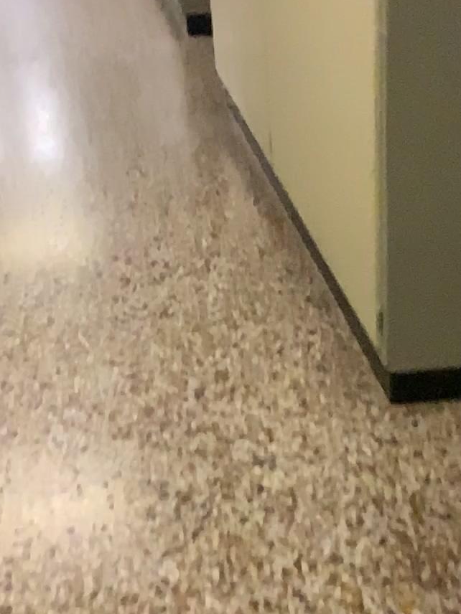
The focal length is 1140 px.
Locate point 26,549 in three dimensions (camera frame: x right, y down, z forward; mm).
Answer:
(-399, 476, 2204)

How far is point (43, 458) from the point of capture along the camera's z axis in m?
2.49

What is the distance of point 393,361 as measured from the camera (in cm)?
253

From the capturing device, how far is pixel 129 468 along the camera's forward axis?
7.96 feet

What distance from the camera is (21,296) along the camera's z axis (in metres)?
3.27

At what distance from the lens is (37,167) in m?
4.29

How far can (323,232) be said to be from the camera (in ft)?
9.60

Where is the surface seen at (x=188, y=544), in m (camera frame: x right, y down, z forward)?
(-0.08, 0.46, 2.18)

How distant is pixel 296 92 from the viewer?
3.00 m

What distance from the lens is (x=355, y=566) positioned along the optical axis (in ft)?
6.81

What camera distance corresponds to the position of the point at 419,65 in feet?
7.42
